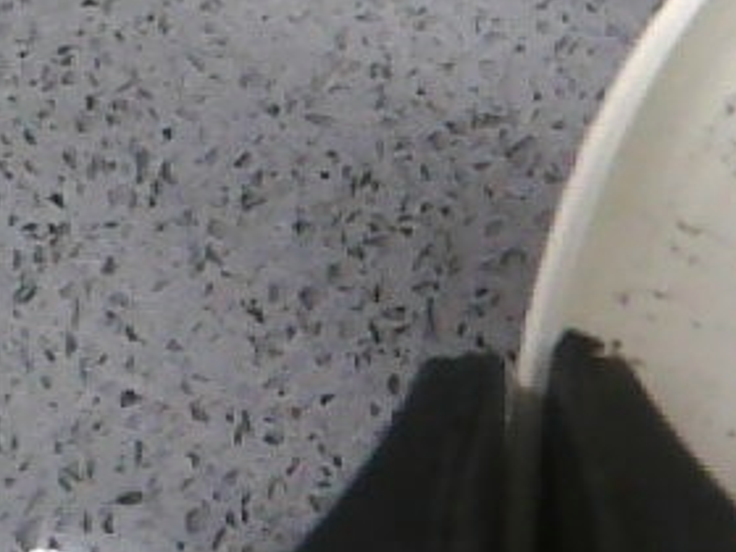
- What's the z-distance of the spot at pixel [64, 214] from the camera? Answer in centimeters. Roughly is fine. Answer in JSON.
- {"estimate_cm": 19}
